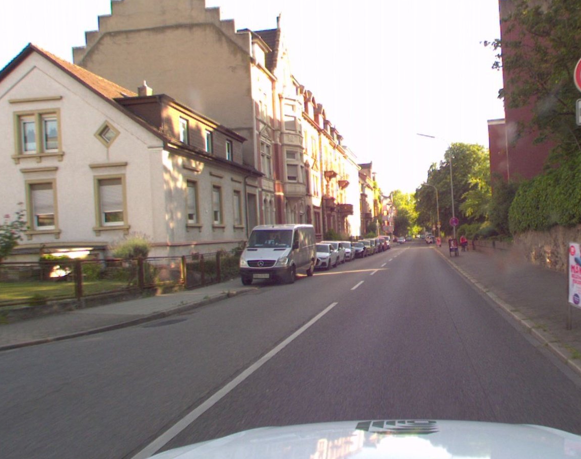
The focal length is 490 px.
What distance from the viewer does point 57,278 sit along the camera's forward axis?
20.0 m

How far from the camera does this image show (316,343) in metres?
7.24

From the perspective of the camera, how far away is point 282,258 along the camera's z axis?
1879 cm

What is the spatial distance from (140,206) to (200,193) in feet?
11.6

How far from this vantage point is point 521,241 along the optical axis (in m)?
21.0

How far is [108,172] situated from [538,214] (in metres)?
17.4

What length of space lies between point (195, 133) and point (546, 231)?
17.0 meters

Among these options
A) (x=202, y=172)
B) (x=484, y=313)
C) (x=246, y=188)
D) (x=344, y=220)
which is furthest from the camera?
(x=344, y=220)

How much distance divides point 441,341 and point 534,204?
11698mm

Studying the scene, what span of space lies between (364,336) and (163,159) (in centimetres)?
1623

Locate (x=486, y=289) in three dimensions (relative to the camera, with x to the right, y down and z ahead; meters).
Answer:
(5.20, 1.57, 12.24)

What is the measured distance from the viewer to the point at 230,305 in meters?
14.0

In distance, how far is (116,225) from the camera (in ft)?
74.3

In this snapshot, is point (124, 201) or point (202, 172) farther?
point (202, 172)

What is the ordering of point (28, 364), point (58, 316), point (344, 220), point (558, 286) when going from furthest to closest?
point (344, 220) > point (58, 316) > point (558, 286) > point (28, 364)

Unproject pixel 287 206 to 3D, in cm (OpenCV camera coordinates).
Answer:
(6, -175, 3944)

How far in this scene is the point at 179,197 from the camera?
907 inches

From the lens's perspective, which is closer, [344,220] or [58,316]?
[58,316]

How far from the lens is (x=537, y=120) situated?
38.7 feet

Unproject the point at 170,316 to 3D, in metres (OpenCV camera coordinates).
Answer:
(-2.72, 2.05, 12.58)

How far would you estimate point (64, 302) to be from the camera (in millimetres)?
12735

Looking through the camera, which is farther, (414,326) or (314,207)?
(314,207)

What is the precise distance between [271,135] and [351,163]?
137ft
